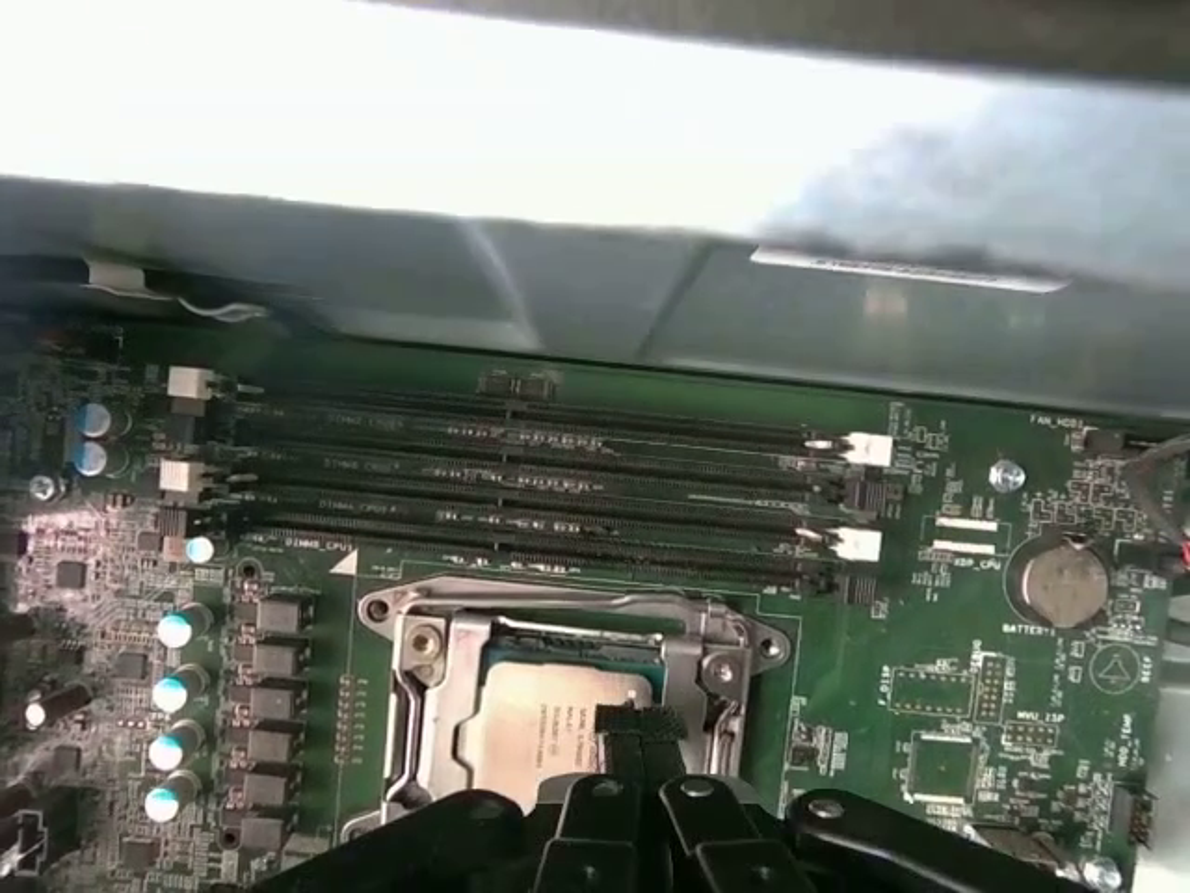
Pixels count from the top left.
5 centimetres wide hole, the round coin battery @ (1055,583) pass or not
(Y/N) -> Y
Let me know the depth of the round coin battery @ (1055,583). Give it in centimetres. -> approx. 17.2 centimetres
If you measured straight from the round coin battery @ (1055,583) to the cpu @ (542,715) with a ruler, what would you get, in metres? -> approx. 0.125 metres
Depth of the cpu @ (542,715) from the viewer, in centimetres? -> approx. 17.1 centimetres
